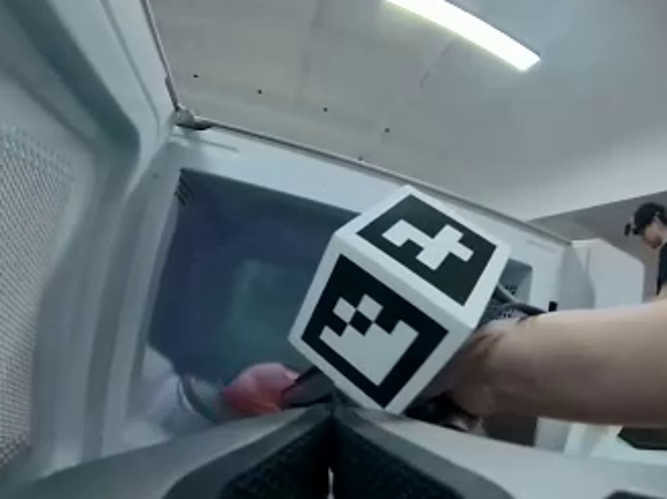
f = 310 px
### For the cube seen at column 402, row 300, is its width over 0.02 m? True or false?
True.

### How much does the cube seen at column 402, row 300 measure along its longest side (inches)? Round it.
That's around 4 in.

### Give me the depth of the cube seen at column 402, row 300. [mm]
Looks like 109 mm.

